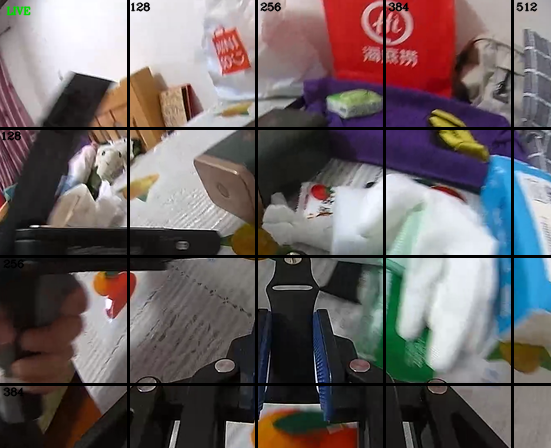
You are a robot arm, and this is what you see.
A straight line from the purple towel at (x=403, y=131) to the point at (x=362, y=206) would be 0.23 metres long.
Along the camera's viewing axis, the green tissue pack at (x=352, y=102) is 0.34 metres out.
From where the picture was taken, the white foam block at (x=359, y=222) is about 0.15 metres away.
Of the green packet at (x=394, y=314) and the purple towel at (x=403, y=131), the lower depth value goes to the green packet.
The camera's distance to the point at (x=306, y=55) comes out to 0.41 metres.
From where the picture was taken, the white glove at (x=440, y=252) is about 0.13 metres away.
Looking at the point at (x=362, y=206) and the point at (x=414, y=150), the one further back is the point at (x=414, y=150).
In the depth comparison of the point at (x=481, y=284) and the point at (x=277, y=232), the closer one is the point at (x=481, y=284).
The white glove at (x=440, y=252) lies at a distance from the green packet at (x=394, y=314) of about 0.05 metres.
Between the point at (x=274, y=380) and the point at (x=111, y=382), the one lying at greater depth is the point at (x=111, y=382).
